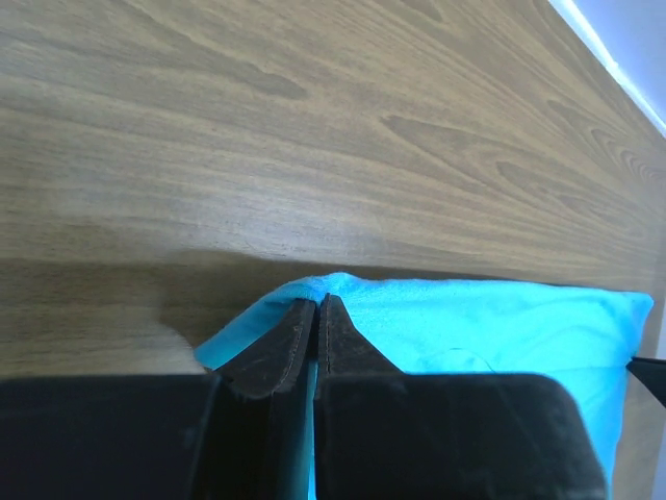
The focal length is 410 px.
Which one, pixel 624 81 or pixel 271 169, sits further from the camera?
pixel 624 81

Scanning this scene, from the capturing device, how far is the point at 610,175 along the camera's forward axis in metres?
0.447

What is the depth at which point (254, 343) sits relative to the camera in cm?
9.6

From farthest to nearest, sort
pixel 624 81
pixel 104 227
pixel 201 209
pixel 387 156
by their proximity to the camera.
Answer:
pixel 624 81, pixel 387 156, pixel 201 209, pixel 104 227

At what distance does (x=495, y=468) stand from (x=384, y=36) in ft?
0.764

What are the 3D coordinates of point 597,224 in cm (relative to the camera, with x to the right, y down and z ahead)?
(28.8, -3.4, 44.3)

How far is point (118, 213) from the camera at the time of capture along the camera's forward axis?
0.150 meters

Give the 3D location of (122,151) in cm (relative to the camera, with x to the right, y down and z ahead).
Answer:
(-7.9, -3.8, 14.8)

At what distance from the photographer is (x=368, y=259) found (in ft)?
0.765

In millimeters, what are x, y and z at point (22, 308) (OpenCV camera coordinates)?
(-106, 18, 136)

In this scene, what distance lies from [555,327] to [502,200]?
15.8cm

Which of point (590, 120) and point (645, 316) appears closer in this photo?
point (590, 120)

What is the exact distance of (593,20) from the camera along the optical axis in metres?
0.362

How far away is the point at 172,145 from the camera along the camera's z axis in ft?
0.522

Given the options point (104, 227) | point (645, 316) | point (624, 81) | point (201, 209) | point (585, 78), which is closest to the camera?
point (104, 227)

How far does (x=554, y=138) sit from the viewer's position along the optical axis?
354 mm

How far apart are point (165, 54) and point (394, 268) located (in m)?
0.161

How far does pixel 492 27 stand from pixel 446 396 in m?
0.314

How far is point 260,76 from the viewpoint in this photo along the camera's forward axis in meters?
0.178

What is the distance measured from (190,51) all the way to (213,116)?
0.025m

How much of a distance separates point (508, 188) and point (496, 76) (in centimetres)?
8.2

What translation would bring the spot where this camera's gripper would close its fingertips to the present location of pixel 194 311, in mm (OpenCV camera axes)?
(-55, 8, 24)

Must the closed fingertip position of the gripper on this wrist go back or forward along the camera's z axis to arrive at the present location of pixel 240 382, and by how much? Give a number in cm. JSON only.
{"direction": "back", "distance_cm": 7.7}

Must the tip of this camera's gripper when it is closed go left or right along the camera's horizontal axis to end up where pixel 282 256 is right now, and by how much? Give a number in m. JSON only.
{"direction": "left", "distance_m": 0.020}

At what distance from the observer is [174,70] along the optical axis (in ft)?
0.511

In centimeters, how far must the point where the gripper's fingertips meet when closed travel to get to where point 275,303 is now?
1.9

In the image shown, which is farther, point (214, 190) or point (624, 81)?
point (624, 81)
